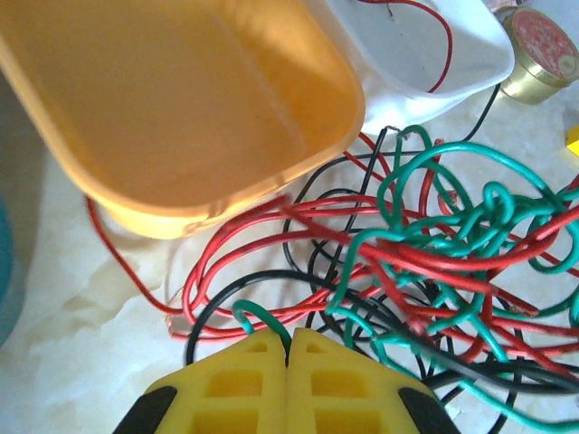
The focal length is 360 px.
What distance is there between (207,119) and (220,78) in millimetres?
38

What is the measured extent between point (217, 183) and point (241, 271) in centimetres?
5.7

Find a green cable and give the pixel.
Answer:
(259, 315)

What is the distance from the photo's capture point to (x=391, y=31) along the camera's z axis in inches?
13.52

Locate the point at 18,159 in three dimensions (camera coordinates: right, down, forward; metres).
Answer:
(-0.144, -0.033, 0.191)

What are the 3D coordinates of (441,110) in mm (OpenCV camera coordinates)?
(121, -84, 272)

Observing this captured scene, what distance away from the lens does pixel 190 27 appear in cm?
26.0

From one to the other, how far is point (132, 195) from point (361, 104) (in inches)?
5.50

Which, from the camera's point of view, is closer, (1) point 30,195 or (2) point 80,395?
(2) point 80,395

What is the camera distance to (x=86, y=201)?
0.20 meters

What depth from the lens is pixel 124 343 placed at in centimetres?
17.7

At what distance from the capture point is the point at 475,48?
0.30 m

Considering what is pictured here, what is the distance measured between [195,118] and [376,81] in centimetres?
11.9

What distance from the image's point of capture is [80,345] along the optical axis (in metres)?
0.17

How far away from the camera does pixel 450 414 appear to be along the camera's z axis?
8.77 inches

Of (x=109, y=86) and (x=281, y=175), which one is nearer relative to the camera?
(x=281, y=175)

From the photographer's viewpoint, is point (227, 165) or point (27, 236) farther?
point (227, 165)

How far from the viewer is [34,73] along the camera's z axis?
0.671 ft
